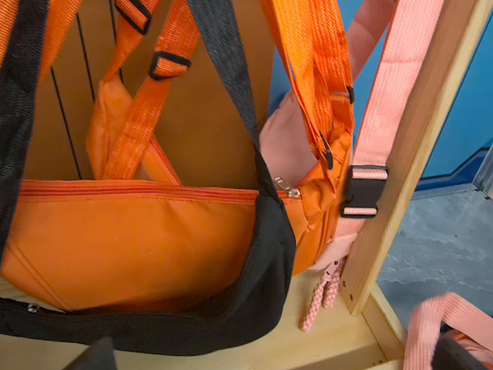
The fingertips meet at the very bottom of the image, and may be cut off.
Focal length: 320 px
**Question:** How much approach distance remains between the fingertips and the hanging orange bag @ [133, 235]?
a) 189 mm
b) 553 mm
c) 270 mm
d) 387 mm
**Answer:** a)

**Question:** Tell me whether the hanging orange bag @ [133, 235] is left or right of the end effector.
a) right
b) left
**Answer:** b)

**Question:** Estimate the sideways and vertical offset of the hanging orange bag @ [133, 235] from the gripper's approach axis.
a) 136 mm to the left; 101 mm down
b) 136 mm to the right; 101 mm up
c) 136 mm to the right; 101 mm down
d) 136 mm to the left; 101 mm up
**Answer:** a)

